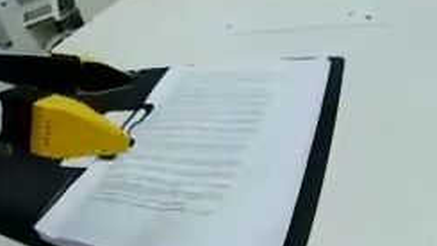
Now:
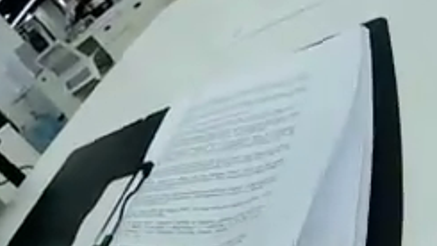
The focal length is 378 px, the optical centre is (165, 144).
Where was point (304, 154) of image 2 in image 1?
[272, 124]
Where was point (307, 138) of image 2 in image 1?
[276, 116]
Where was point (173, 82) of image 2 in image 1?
[166, 49]
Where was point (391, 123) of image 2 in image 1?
[329, 123]
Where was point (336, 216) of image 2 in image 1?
[288, 160]
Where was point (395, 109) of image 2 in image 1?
[333, 116]
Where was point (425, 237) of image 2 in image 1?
[336, 183]
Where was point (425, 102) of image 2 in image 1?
[353, 117]
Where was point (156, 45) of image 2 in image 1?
[145, 10]
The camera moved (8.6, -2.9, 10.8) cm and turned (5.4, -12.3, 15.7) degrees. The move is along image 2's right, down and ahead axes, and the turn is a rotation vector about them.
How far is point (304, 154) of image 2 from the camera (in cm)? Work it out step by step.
In image 1: (272, 124)
Lens distortion: too large to triangulate
Depth ≈ 20.7 cm
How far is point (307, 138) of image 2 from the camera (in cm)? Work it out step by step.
In image 1: (276, 116)
Lens distortion: too large to triangulate
Depth ≈ 21.4 cm
